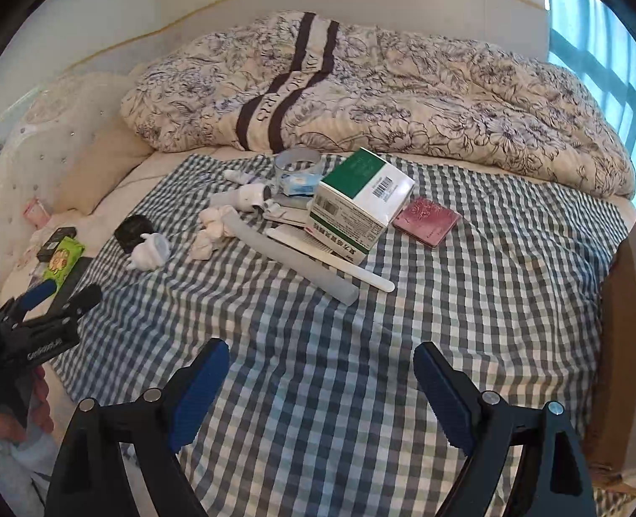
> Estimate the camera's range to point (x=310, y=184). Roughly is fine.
36 cm.
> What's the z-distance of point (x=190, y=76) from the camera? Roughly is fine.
59 cm.
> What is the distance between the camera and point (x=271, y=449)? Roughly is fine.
16 cm.
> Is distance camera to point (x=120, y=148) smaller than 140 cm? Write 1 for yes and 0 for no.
1
